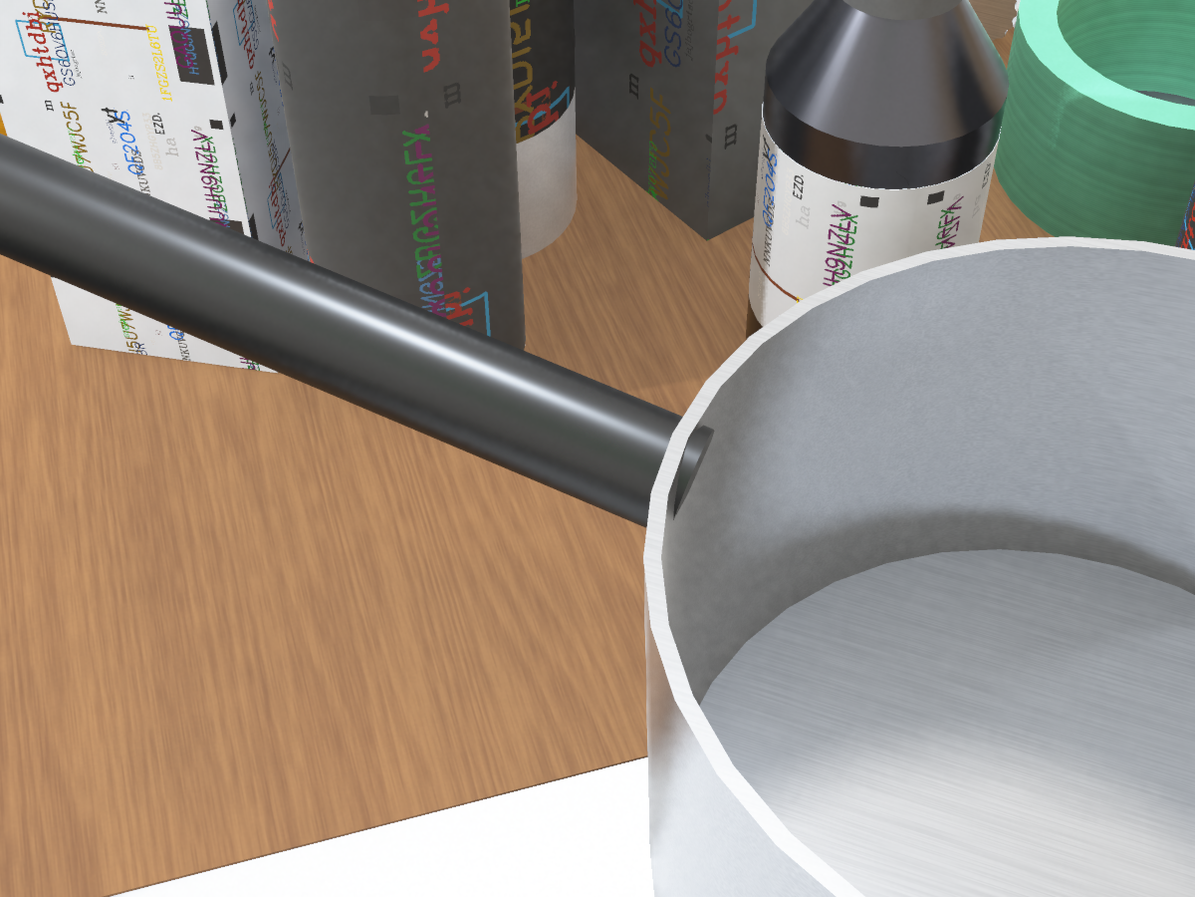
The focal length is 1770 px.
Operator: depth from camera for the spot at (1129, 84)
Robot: about 0.547m
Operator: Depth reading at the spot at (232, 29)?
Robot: about 0.400m
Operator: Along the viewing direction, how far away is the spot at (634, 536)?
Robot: about 0.426m
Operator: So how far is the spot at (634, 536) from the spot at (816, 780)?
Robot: about 0.081m
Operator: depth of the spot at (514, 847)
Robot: about 0.369m
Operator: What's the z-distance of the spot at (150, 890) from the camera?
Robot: about 0.362m
